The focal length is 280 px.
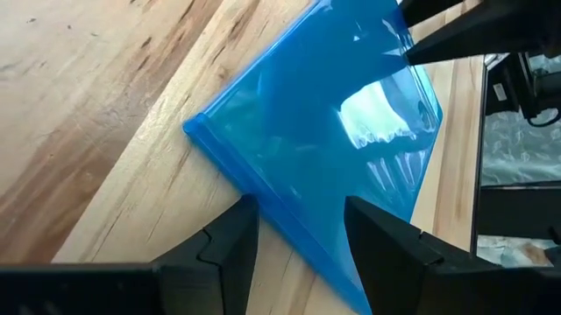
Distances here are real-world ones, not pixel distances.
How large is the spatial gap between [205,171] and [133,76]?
0.041 metres

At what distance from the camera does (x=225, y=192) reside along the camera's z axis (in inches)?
4.46

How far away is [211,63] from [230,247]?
80mm

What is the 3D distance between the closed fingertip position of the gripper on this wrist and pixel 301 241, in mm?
34

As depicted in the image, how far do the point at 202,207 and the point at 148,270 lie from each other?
7.4 centimetres

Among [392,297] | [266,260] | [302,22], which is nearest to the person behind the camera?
[392,297]

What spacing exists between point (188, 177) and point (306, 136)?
65 millimetres

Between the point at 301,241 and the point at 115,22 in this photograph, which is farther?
the point at 301,241

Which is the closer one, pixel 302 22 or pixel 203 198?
pixel 203 198

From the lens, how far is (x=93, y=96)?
0.287 feet

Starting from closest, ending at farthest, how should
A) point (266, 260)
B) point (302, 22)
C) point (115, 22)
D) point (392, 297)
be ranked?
point (392, 297) < point (115, 22) < point (266, 260) < point (302, 22)

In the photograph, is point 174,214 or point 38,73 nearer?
point 38,73

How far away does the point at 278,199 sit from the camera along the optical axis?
0.422 feet

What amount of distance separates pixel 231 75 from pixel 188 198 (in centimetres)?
5.5

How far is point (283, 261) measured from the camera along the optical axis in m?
0.128

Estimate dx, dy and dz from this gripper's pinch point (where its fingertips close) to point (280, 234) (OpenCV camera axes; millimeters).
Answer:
(-11, 15, 19)

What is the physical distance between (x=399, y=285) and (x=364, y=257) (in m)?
0.020

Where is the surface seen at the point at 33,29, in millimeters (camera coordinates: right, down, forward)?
(-70, -37, 79)

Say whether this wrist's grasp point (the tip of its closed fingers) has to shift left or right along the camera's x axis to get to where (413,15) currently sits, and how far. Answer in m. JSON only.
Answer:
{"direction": "right", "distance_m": 0.066}

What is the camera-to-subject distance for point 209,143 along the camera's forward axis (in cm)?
10.9

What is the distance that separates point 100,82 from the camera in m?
0.089

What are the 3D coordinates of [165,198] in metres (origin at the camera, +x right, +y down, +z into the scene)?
(-0.041, 0.013, 0.099)

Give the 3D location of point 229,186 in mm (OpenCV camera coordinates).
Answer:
(-21, 11, 114)

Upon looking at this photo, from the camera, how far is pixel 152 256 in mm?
98

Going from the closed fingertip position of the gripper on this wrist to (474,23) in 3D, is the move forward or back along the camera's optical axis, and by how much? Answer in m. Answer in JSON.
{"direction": "forward", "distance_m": 0.025}

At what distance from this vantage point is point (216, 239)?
0.225ft

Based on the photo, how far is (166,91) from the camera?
102mm
